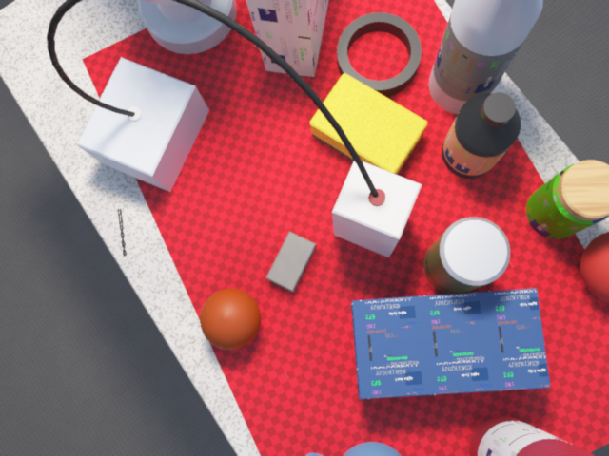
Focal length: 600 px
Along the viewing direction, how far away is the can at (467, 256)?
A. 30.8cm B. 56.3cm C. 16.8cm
B. 56.3cm
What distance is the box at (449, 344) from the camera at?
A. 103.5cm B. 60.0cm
B. 60.0cm
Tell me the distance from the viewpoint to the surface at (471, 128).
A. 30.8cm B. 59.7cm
B. 59.7cm
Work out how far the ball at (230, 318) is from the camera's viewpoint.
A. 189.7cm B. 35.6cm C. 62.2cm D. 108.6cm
C. 62.2cm
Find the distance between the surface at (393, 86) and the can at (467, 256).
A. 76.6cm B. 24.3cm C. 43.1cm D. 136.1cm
B. 24.3cm
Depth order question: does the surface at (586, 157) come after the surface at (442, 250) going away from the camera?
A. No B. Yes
B. Yes
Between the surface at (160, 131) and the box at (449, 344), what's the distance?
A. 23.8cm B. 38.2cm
B. 38.2cm
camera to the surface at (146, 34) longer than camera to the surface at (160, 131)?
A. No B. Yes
B. Yes
